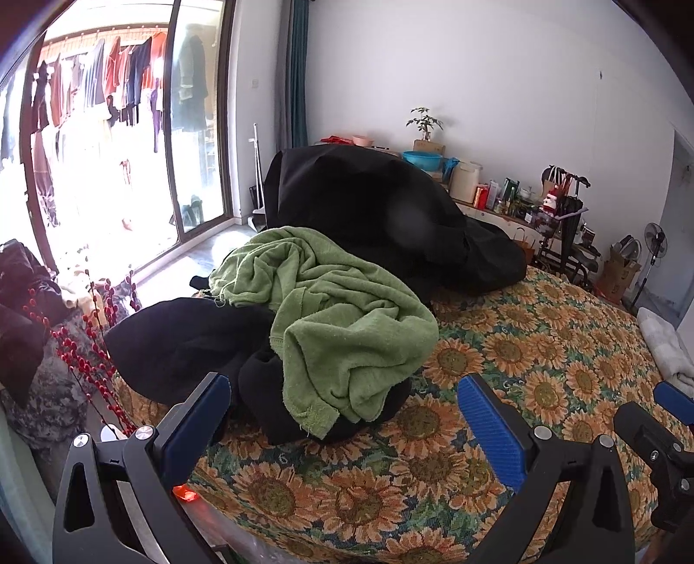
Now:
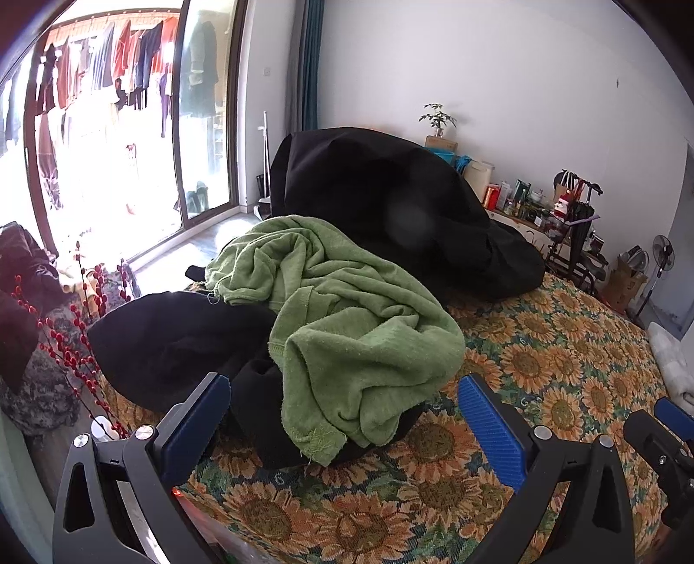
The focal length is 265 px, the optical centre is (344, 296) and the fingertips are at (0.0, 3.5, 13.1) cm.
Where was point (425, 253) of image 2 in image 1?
[407, 254]
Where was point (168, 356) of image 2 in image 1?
[179, 355]
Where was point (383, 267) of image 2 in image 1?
[367, 269]
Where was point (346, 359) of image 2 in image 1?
[335, 345]
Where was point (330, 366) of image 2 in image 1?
[322, 352]
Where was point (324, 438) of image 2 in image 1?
[320, 413]
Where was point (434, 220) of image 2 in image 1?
[414, 224]
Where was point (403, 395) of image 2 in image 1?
[385, 374]
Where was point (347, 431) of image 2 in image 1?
[339, 407]
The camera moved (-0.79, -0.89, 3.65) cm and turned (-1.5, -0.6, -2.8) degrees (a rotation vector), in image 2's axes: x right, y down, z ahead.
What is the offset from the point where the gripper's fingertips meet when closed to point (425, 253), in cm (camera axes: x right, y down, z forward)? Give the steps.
In image 1: (407, 254)
Lens distortion: too large to triangulate
Estimated depth ~ 32.6 cm
Right of the camera ~ 10.4 cm
Down from the camera ~ -5.5 cm
From the fingertips = (right, down, depth) - fingertips = (10.4, -5.5, 32.6) - (0.0, 3.5, 13.1) = (10.4, -9.0, 19.5) cm
Is that point where the fingertips would close? no
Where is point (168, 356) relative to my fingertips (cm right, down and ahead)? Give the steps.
In image 1: (179, 355)
Lens distortion: too large to triangulate
Estimated depth ~ 20.9 cm
Right of the camera ~ -17.0 cm
Down from the camera ~ 5.7 cm
From the fingertips = (right, down, depth) - fingertips = (-17.0, 5.7, 20.9) - (0.0, 3.5, 13.1) = (-17.0, 2.2, 7.8) cm
Is that point where the fingertips would close? no
